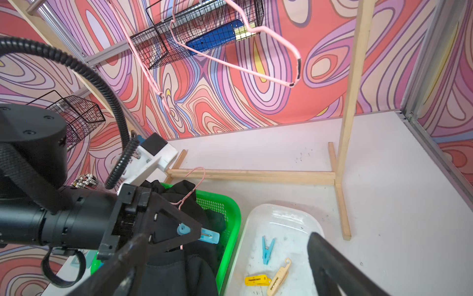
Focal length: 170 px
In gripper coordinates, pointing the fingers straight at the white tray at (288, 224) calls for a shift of 15.1 centimetres right and 26.4 centimetres down.
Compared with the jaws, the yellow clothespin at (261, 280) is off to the right.
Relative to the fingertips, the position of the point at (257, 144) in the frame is higher.
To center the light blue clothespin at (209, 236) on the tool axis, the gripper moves 2.8 centimetres left and 12.1 centimetres down.
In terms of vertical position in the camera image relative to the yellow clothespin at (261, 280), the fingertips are further up.
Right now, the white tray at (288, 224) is 38.4 centimetres from the gripper tips.
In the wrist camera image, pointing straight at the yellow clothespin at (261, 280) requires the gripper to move down.
